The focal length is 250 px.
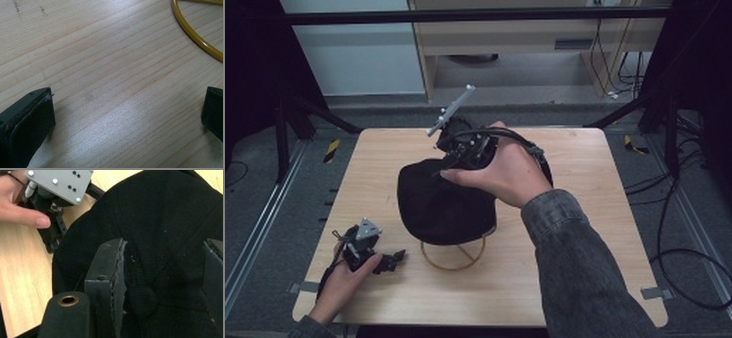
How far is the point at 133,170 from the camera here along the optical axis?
1.533ft

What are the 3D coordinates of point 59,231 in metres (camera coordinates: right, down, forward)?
(-0.072, -0.032, 0.367)

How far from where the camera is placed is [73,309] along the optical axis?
2.70 inches

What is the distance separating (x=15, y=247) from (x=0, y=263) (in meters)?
0.033

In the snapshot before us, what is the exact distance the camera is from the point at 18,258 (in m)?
0.422

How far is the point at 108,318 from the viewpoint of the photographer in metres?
0.077

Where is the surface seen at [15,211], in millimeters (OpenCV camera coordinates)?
(-122, -56, 340)

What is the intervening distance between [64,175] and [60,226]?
0.264 feet

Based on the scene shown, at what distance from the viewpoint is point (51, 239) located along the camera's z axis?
0.361m

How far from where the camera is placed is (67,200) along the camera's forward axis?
31.1cm

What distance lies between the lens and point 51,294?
39.6cm

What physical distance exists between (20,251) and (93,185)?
0.158 meters

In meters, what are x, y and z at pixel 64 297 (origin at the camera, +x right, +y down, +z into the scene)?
(-0.013, 0.012, 0.074)

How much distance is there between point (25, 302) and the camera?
1.303 feet

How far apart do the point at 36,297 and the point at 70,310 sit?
13.69 inches

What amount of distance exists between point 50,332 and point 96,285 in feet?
0.063

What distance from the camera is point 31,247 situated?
0.427 meters
